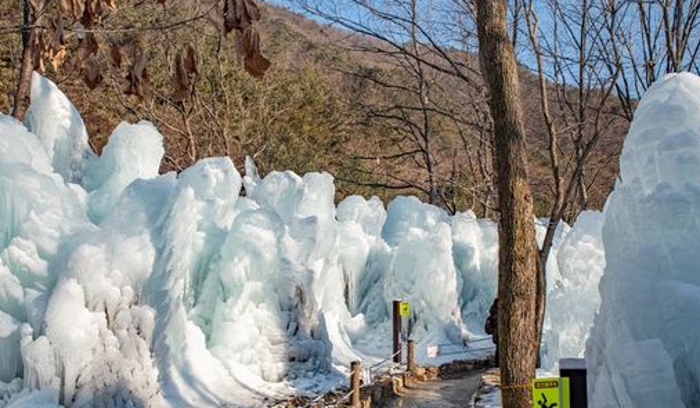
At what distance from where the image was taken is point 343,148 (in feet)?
94.9

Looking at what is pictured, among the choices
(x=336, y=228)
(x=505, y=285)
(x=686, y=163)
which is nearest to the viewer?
(x=686, y=163)

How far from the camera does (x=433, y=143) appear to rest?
33282mm

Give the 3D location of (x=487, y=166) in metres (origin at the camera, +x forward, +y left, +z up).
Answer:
(23.18, -4.40, 1.20)

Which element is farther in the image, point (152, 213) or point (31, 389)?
point (152, 213)

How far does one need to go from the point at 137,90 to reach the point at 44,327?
555 cm

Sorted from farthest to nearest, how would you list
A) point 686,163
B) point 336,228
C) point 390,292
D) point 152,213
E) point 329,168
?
1. point 329,168
2. point 390,292
3. point 336,228
4. point 152,213
5. point 686,163

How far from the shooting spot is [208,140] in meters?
22.7

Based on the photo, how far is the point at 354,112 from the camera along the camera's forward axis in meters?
26.0

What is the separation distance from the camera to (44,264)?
790 centimetres

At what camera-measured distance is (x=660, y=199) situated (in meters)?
3.40

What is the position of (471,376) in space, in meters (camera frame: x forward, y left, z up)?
(13.92, -2.30, -3.28)

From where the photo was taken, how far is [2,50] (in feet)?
59.6

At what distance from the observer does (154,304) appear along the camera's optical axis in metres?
8.49

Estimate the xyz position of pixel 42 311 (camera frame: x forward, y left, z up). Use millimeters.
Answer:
(7502, 3148, -1101)

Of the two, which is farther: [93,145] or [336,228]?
[93,145]

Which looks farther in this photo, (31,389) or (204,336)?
(204,336)

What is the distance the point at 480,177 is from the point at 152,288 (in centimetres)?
1467

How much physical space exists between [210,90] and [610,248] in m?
19.2

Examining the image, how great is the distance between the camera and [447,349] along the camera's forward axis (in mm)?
16097

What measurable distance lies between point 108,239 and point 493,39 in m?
4.65

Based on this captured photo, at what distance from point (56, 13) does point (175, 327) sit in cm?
672

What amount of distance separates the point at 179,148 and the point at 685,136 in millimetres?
20931
